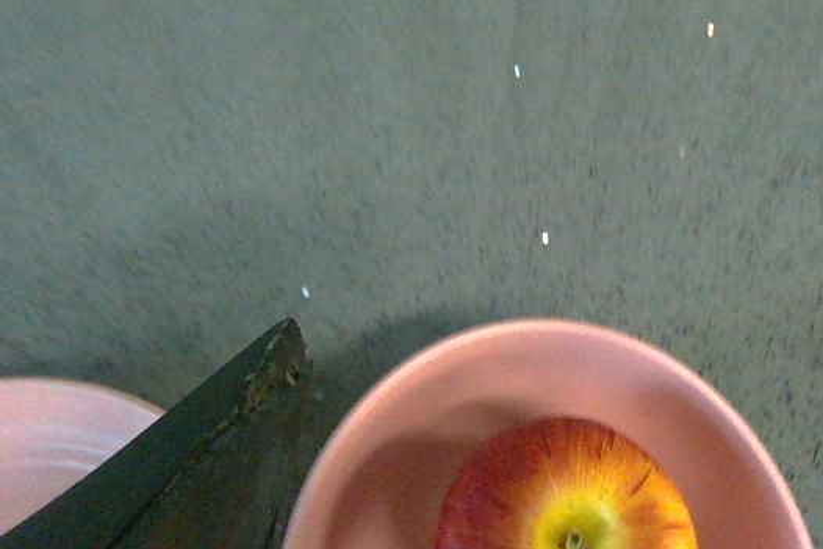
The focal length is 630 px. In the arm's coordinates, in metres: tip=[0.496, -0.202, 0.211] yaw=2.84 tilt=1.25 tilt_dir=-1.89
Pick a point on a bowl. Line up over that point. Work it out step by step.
Bowl: at (412, 421)
Spot straight below the gripper: (509, 472)
Gap right in the image ≈ -0.026 m
Gap up in the image ≈ 0.019 m
Image right, in the arm's axes = (cos(yaw), sin(yaw)) = (cos(2.84), sin(2.84)) = (-0.955, 0.297)
Image up, in the arm's axes = (-sin(yaw), cos(yaw)) = (-0.297, -0.955)
Move = gap right · image right + gap up · image up = -0.026 · (-0.955, 0.297) + 0.019 · (-0.297, -0.955) = (0.019, -0.026) m
Goal = tip + move = (0.496, -0.202) + (0.019, -0.026) = (0.515, -0.228) m
Distance to move = √(0.019² + (-0.026)²) = 0.032 m
Lined up already (within 0.02 m)? 0.032 ≥ 0.02, so no
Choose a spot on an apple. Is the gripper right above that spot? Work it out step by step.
Apple: at (557, 488)
Spot straight below the gripper: (509, 472)
Gap right in the image ≈ 0.013 m
Gap up in the image ≈ -0.003 m
Image right, in the arm's axes = (cos(yaw), sin(yaw)) = (cos(2.84), sin(2.84)) = (-0.955, 0.297)
Image up, in the arm's axes = (-sin(yaw), cos(yaw)) = (-0.297, -0.955)
Move = gap right · image right + gap up · image up = 0.013 · (-0.955, 0.297) + (-0.003) · (-0.297, -0.955) = (-0.012, 0.007) m
Goal = tip + move = (0.496, -0.202) + (-0.012, 0.007) = (0.484, -0.195) m
Distance to move = √((-0.012)² + 0.007²) = 0.014 m
Lined up (within 0.02 m)? 0.014 < 0.02, so yes
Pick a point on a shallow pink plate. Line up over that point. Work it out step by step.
Shallow pink plate: at (64, 429)
Spot straight below the gripper: (509, 472)
Gap right in the image ≈ -0.135 m
Gap up in the image ≈ 0.021 m
Image right, in the arm's axes = (cos(yaw), sin(yaw)) = (cos(2.84), sin(2.84)) = (-0.955, 0.297)
Image up, in the arm's axes = (-sin(yaw), cos(yaw)) = (-0.297, -0.955)
Move = gap right · image right + gap up · image up = -0.135 · (-0.955, 0.297) + 0.021 · (-0.297, -0.955) = (0.123, -0.060) m
Goal = tip + move = (0.496, -0.202) + (0.123, -0.060) = (0.619, -0.262) m
Distance to move = √(0.123² + (-0.060)²) = 0.137 m
Lined up already (within 0.02 m)? 0.137 ≥ 0.02, so no
